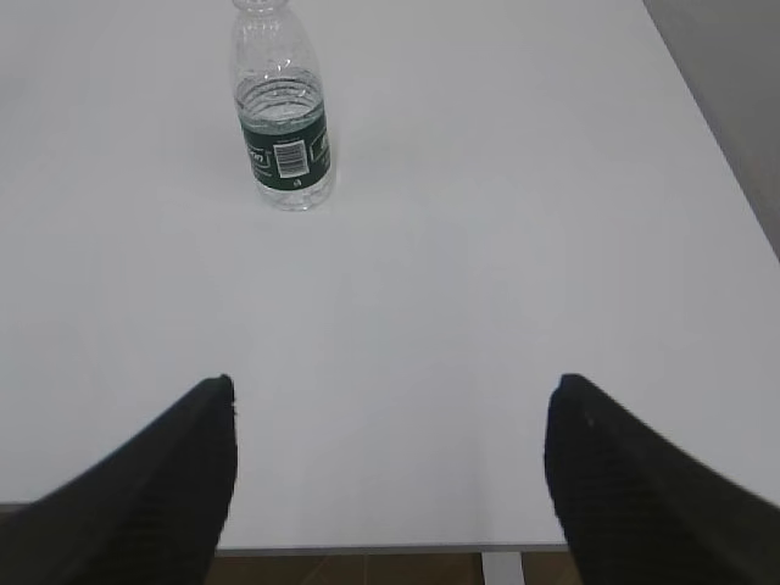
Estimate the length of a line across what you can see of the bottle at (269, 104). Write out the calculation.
Physical size ≈ 5.7 cm
Opposite edges: (235, 109), (323, 97)
Apparent size = √((323 − 235)² + (109 − 97)²) = 89 px
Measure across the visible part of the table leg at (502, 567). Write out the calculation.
Physical size ≈ 1.9 cm
Opposite edges: (483, 567), (522, 567)
Apparent size = 522 − 483 = 39 px
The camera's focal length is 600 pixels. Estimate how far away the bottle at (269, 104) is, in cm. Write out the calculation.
Distance from the camera = focal length × physical size ÷ apparent size = 600 × 5.7 ÷ 89 = 38.4 cm
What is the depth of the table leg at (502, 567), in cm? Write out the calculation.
Distance from the camera = focal length × physical size ÷ apparent size = 600 × 1.9 ÷ 39 = 29.2 cm
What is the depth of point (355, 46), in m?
0.578
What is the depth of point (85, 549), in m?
0.065
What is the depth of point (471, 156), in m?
0.490
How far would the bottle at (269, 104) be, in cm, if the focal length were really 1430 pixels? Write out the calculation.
Distance from the camera = focal length × physical size ÷ apparent size = 1430 × 5.7 ÷ 89 = 91.6 cm
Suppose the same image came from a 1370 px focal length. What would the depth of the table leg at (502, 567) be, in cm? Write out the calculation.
Distance from the camera = focal length × physical size ÷ apparent size = 1370 × 1.9 ÷ 39 = 66.7 cm
